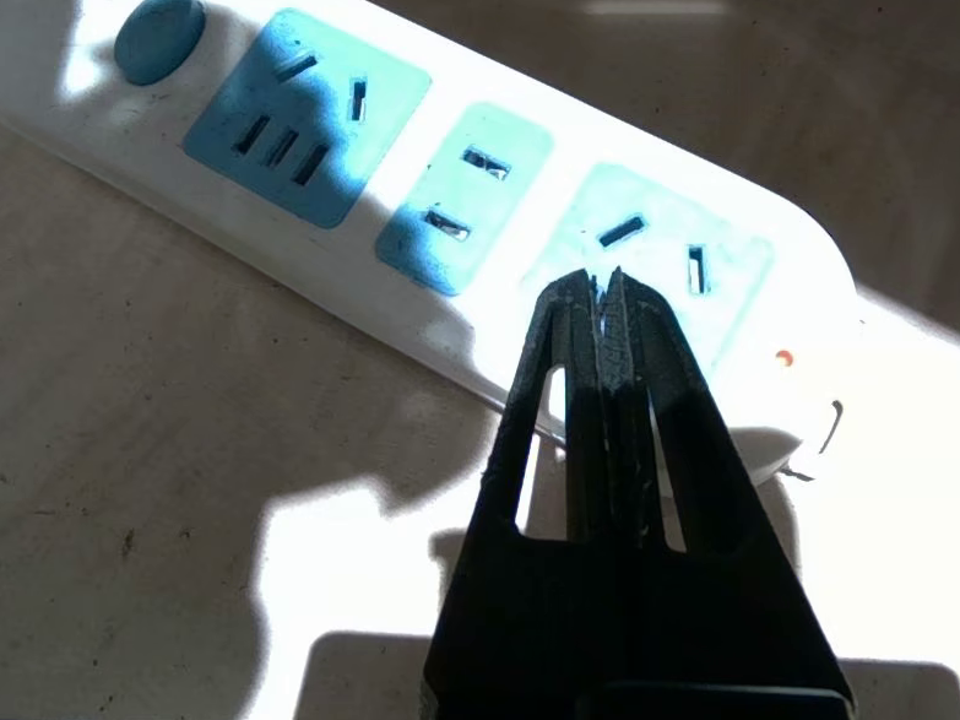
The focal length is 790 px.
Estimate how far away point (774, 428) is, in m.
0.112
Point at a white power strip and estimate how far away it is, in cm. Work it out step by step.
Pixel: (407, 179)
Edges: (357, 326), (483, 57)
Apparent size = √((483 - 357)² + (326 - 57)²) = 297 px
Real size ≈ 4.8 cm
Depth = focal length × real size / apparent size = 790 × 4.8 / 297 = 12.8 cm
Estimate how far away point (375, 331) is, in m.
0.122
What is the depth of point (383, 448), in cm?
13.6
